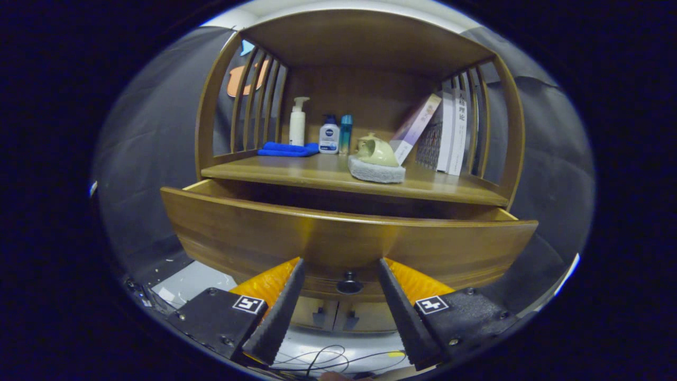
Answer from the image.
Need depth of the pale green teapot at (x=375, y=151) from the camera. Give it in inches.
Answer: 8.3 inches.
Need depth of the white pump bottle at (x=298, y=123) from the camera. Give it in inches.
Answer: 17.1 inches.
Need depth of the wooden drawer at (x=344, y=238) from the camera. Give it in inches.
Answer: 5.2 inches.
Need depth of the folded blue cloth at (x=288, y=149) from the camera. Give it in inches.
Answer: 15.7 inches.
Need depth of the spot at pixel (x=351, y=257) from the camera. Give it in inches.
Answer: 5.4 inches.
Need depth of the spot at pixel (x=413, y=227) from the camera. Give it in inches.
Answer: 4.9 inches.
